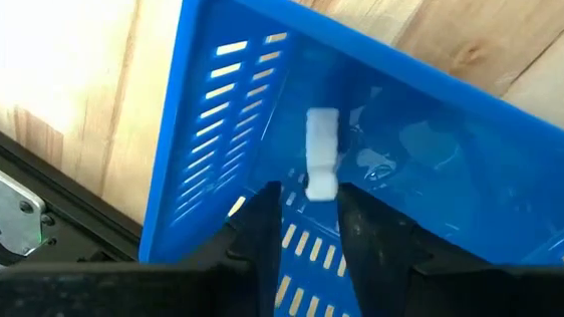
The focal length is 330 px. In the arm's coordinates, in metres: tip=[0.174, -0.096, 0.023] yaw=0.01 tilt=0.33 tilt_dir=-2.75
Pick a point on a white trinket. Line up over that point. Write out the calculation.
White trinket: at (320, 152)
Where the gripper would land: (321, 167)
Offset right in the image ≈ -0.001 m
Offset up in the image ≈ 0.005 m
Image right, in the arm's axes = (cos(yaw), sin(yaw)) = (cos(0.01), sin(0.01)) = (1.000, 0.010)
Image up, in the arm's axes = (-sin(yaw), cos(yaw)) = (-0.010, 1.000)
Move = offset right * image right + offset up * image up = -0.001 * (1.000, 0.010) + 0.005 * (-0.010, 1.000) = (-0.001, 0.005) m
New position = tip + move = (0.174, -0.096) + (-0.001, 0.005) = (0.173, -0.091) m
Distance to move = sqrt((-0.001)^2 + 0.005^2) = 0.005 m
Lined up already (within 0.02 m)? 0.005 < 0.02, so yes
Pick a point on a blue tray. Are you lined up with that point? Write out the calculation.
Blue tray: at (228, 86)
Where the gripper would land: (321, 167)
Offset right in the image ≈ -0.029 m
Offset up in the image ≈ 0.035 m
Image right, in the arm's axes = (cos(yaw), sin(yaw)) = (cos(0.01), sin(0.01)) = (1.000, 0.010)
Image up, in the arm's axes = (-sin(yaw), cos(yaw)) = (-0.010, 1.000)
Move = offset right * image right + offset up * image up = -0.029 * (1.000, 0.010) + 0.035 * (-0.010, 1.000) = (-0.029, 0.035) m
New position = tip + move = (0.174, -0.096) + (-0.029, 0.035) = (0.145, -0.061) m
Distance to move = sqrt((-0.029)^2 + 0.035^2) = 0.045 m
Lined up (within 0.02 m)? 0.045 >= 0.02, so no
